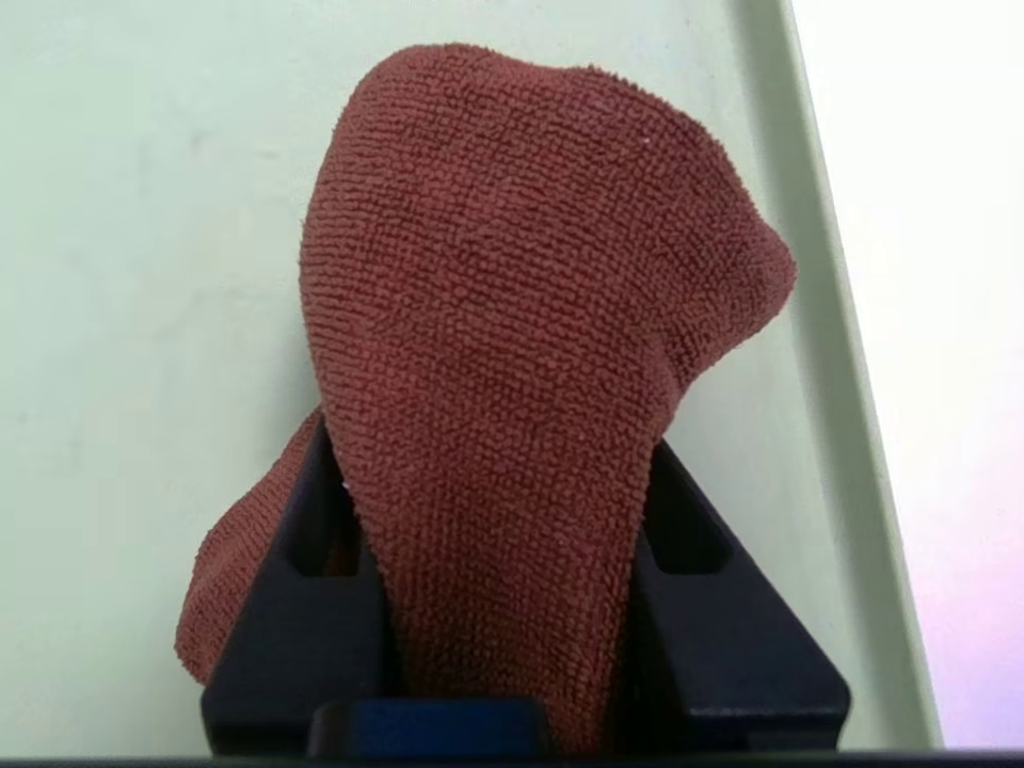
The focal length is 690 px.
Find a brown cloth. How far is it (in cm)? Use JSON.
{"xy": [545, 259], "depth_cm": 7.9}
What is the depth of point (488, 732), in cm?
5.9
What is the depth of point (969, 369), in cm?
16.1
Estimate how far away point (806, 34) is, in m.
0.163
